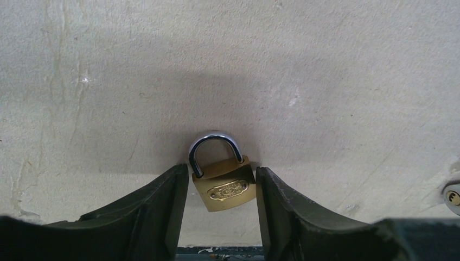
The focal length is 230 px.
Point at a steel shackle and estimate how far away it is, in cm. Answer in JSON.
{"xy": [216, 135], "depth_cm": 13.7}
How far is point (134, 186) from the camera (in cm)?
15.3
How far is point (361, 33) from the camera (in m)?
0.117
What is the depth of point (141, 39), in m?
0.107
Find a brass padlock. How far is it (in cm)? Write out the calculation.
Pixel: (224, 181)
Endpoints: (192, 178), (249, 162)
Span in pixels = sqrt((249 - 192)^2 + (178 - 162)^2) = 59 px
Real span ≈ 3.7 cm
Depth = focal length * real span / span in pixels = 230 * 3.7 / 59 = 14.4 cm
